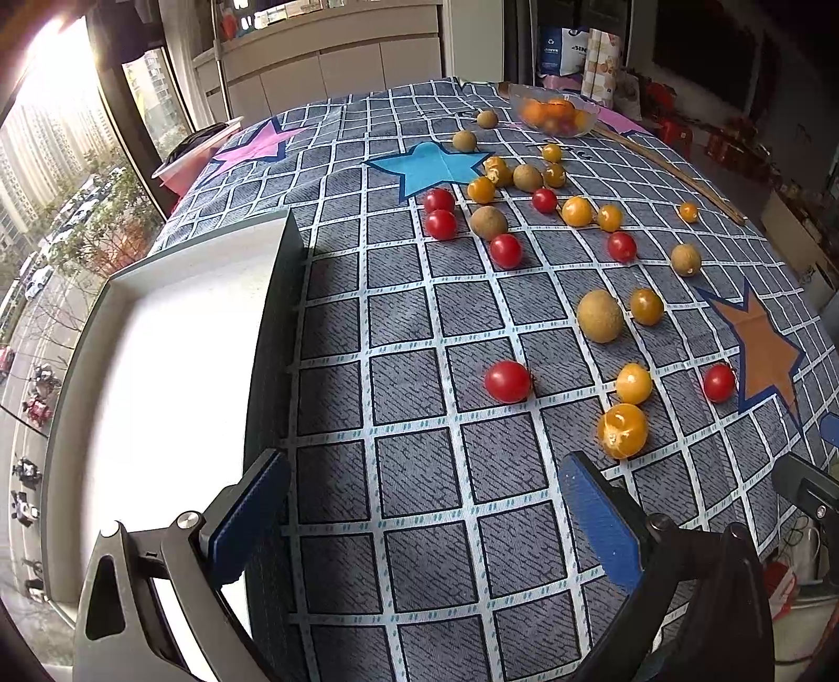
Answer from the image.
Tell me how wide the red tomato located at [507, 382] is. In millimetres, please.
approximately 22 mm
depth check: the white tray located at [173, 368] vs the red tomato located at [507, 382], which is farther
the white tray
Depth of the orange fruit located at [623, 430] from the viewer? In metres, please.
approximately 0.117 m
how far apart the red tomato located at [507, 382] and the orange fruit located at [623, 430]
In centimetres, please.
approximately 5.7 cm
